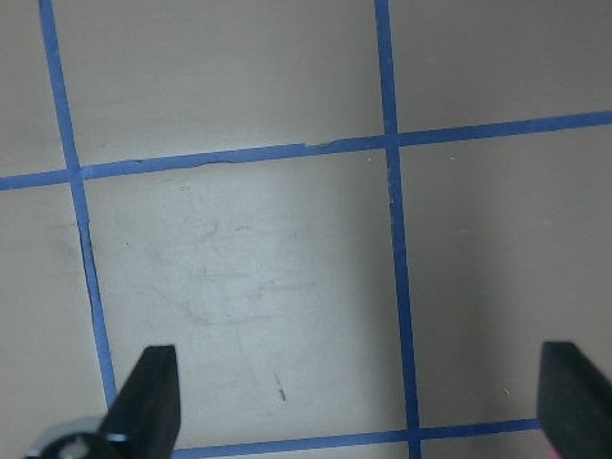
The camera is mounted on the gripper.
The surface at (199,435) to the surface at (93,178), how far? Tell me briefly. Roughly 8.8 inches.
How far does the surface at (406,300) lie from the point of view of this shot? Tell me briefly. 18.3 inches.
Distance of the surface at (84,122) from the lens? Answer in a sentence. That's 17.5 inches.
